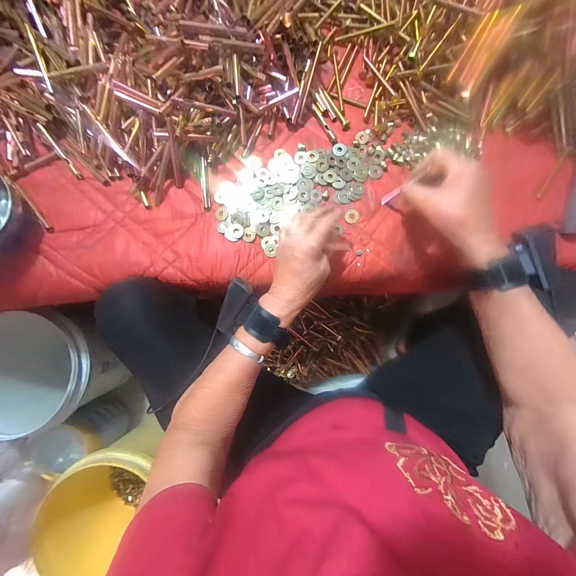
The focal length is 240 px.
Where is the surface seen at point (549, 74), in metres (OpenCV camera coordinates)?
(0.391, -0.319, 0.363)

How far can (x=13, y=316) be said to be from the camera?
24.27 inches

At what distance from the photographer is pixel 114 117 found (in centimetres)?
35.2

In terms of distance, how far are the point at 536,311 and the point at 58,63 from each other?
680mm

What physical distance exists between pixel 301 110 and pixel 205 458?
504 mm

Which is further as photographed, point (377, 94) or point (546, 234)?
point (377, 94)

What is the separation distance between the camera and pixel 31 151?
0.362 metres

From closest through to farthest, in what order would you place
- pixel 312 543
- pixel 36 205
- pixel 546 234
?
pixel 312 543 → pixel 546 234 → pixel 36 205

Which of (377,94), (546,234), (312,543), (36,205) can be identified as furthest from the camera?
(377,94)

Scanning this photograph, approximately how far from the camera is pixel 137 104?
34.2 cm

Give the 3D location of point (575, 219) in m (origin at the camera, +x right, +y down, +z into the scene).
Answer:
(0.448, -0.106, 0.378)

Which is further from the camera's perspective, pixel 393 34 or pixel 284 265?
pixel 393 34

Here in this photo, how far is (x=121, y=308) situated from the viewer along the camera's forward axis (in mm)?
330

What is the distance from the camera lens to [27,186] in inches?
14.28

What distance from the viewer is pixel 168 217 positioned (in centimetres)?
37.4

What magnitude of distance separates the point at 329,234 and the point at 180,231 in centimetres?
22.7

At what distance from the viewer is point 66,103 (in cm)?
35.8

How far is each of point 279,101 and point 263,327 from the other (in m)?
0.359

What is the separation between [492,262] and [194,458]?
37.9 centimetres

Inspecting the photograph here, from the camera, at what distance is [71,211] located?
0.366 metres

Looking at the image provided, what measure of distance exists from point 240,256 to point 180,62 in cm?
28.2

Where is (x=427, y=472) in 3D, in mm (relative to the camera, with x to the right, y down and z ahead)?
(129, 170, 225)

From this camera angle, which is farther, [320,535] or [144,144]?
[144,144]
